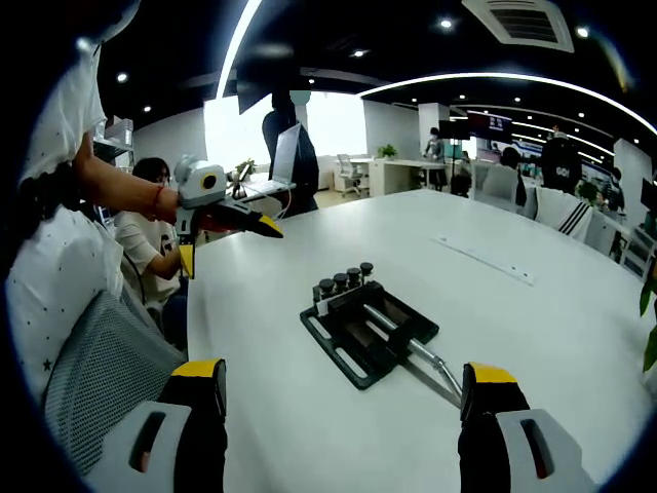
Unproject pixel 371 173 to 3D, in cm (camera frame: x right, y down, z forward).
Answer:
(62.5, -170.3, 394.9)

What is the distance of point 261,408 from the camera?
0.18 meters

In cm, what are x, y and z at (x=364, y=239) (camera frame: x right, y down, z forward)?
(6.7, -5.4, 55.1)

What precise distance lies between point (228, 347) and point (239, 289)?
0.15 meters

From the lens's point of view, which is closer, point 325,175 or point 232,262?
point 232,262

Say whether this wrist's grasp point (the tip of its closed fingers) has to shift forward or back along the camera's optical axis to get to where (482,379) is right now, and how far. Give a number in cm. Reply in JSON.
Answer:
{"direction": "back", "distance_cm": 5.1}

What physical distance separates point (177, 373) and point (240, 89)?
1.27 meters

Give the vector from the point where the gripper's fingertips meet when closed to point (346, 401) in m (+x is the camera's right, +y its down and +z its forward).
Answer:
(0.004, 0.083, 0.067)

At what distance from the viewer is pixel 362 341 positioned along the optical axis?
23.4 cm

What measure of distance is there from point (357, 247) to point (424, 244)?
0.540ft

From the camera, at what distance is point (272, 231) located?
1.092ft

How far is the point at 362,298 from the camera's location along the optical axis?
280mm

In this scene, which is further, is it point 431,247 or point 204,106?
point 204,106

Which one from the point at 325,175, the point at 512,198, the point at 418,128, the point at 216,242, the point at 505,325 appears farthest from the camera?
the point at 418,128

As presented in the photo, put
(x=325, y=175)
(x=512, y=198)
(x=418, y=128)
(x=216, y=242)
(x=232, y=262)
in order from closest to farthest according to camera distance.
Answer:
(x=232, y=262), (x=216, y=242), (x=512, y=198), (x=325, y=175), (x=418, y=128)

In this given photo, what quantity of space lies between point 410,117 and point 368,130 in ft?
5.50

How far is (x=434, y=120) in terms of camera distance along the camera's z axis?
15.119 ft

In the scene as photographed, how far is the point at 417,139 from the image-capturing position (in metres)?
5.55

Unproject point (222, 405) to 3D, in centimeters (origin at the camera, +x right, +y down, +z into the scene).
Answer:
(-5.1, 6.3, 7.0)

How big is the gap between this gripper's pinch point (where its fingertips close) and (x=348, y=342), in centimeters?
13.3

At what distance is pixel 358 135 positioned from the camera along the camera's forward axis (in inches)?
187.26

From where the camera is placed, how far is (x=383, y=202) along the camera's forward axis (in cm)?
88.1

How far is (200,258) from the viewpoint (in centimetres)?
52.8

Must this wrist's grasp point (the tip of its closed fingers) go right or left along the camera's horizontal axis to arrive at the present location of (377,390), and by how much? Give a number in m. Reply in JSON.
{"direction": "right", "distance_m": 0.037}

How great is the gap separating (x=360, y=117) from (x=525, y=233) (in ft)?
17.60

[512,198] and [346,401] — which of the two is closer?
[346,401]

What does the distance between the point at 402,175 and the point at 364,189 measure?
0.90 meters
